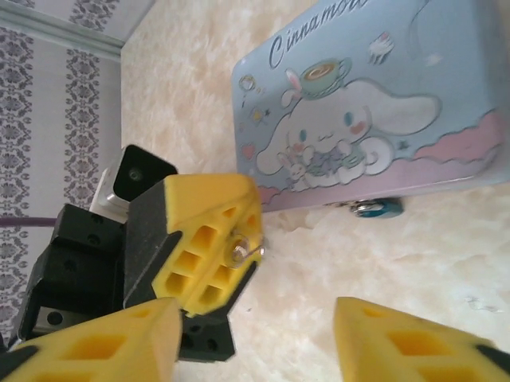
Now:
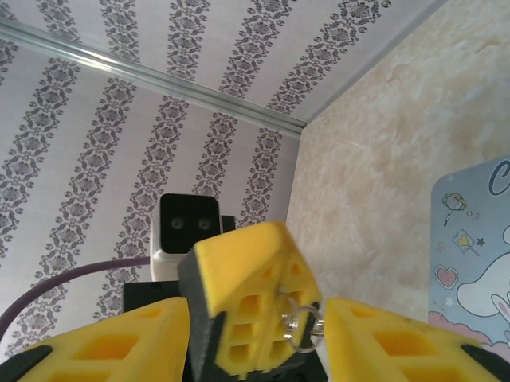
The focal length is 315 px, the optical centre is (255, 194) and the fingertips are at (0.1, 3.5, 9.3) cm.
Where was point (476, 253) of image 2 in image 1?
[265, 123]
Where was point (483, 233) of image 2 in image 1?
[268, 104]
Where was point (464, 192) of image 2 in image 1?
[253, 71]
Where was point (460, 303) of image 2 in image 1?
[258, 170]
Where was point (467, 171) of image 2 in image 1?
[254, 52]
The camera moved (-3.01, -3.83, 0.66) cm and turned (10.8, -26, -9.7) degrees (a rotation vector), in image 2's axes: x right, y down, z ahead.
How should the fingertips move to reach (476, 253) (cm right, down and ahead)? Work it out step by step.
Same point in image 1: (265, 123)
Lens distortion: small
Corrected for the turn = (265, 123) rotated by (-10.8, 26, 9.7) degrees = (427, 195)
Shift in y = 195 - 253 = -58 px
Pixels from centre = 195 - 194 = 1 px
Depth = (focal length * move down - pixels from centre * move ahead) / shift = (315 * (-3.83) - 1 * 0.66) / (-58) = (-1206.45 - 0.66) / (-58) = -1207.11 / (-58) = 20.8 cm
Right of the camera: about 14.8 cm
Down from the camera: about 4.0 cm
From the fingertips = (right, down, depth) - fingertips = (14.8, 4.0, 20.8) - (0.1, 3.5, 9.3) = (14.7, 0.5, 11.5) cm
Would the fingertips close on that exact spot? no
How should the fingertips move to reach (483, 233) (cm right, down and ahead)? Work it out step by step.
Same point in image 1: (268, 104)
Lens distortion: small
Corrected for the turn = (268, 104) rotated by (-10.8, 26, 9.7) degrees = (434, 175)
Shift in y = 175 - 233 = -58 px
Pixels from centre = 175 - 194 = -19 px
Depth = (focal length * move down - pixels from centre * move ahead) / shift = (315 * (-3.83) - (-19) * 0.66) / (-58) = (-1206.45 - (-12.54)) / (-58) = -1193.91 / (-58) = 20.6 cm
Right of the camera: about 15.1 cm
Down from the camera: about 2.6 cm
From the fingertips = (right, down, depth) - fingertips = (15.1, 2.6, 20.6) - (0.1, 3.5, 9.3) = (15.0, -0.9, 11.3) cm
Would the fingertips close on that exact spot? no
